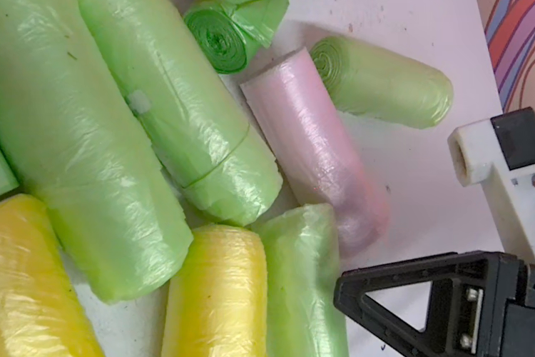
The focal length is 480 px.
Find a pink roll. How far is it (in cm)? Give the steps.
Location: (286, 94)
Opposite edges: (269, 68), (369, 245)
Apparent size = √((369 - 269)² + (245 - 68)²) = 203 px
Physical size ≈ 12.7 cm
Depth = focal length · physical size / apparent size = 480 · 12.7 / 203 = 30.0 cm
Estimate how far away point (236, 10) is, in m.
0.265
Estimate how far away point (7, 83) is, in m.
0.176
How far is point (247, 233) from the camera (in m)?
0.247
